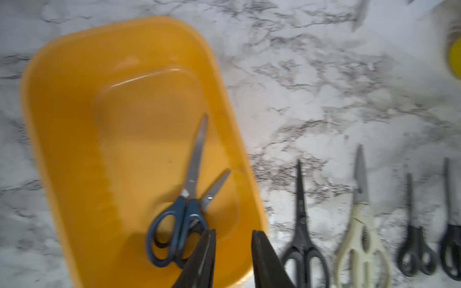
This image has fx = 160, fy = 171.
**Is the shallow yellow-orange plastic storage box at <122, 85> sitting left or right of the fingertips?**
left

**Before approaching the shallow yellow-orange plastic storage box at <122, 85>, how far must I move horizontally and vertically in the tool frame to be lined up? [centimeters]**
left by 13.9; up by 6.1

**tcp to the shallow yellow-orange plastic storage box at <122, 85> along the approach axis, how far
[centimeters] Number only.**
15.1

